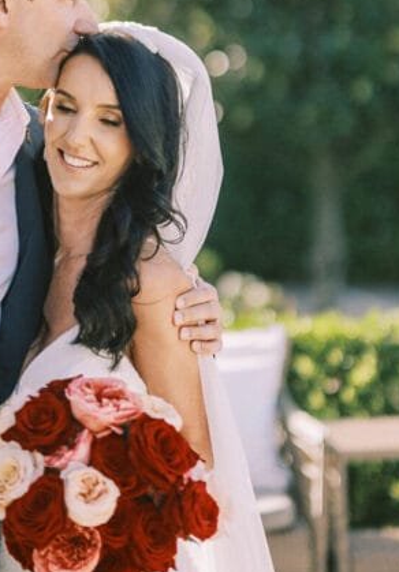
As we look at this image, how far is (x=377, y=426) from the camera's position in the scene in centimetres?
635

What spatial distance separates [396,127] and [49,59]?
9.81m

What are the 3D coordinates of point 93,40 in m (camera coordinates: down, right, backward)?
(-0.52, -0.23, -3.26)

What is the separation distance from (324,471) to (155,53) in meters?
2.85

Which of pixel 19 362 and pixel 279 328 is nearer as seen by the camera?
pixel 19 362

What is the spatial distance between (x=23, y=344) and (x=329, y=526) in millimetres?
3360

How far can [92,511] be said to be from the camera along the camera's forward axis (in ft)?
9.66

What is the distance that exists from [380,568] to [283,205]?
38.3 ft

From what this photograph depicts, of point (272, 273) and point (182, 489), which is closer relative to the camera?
point (182, 489)

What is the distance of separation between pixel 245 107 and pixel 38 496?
9.69m

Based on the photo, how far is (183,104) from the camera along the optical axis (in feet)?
11.6

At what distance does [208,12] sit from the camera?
12.2m

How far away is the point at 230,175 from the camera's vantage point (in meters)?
17.4

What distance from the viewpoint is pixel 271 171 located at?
1747cm

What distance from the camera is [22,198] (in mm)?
3260

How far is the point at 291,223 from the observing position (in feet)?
57.6

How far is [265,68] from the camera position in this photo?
40.1 feet

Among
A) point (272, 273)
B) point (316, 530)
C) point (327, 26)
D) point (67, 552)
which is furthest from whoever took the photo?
point (272, 273)

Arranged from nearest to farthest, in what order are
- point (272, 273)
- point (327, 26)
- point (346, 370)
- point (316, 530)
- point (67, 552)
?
1. point (67, 552)
2. point (316, 530)
3. point (346, 370)
4. point (327, 26)
5. point (272, 273)

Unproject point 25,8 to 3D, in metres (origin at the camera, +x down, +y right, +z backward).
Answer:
(-0.55, -0.35, -3.02)

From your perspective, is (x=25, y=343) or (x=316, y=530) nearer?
(x=25, y=343)

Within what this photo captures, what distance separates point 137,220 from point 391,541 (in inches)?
123

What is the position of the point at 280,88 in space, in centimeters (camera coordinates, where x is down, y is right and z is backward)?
(-158, 65, -1226)
